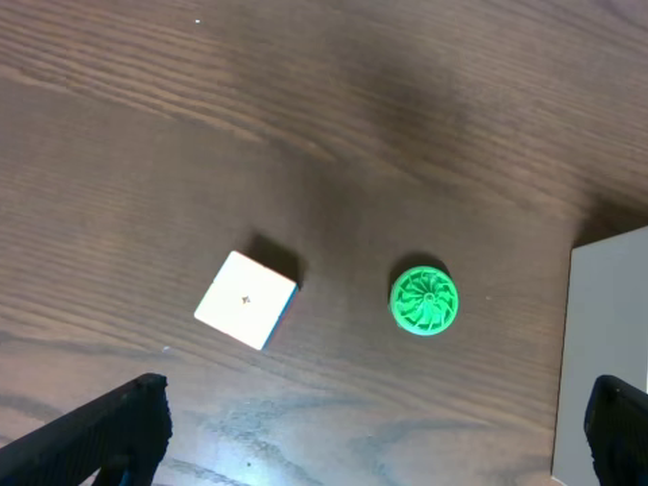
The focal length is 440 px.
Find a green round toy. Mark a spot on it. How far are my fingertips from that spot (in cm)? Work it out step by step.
Where the fingertips would meet: at (366, 398), depth ~ 9.5 cm
Green round toy: at (424, 296), depth ~ 32.9 cm
Forward = object depth - fingertip depth = 32.9 - 9.5 = 23.4 cm
Right of the fingertips ~ 4.1 cm
Down from the fingertips ~ 0.6 cm
Distance = sqrt(forward**2 + right**2 + down**2) = sqrt(23.4**2 + 4.1**2 + 0.6**2) = 23.8 cm
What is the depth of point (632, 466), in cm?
8.3
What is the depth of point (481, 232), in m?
0.373
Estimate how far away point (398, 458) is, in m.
0.331
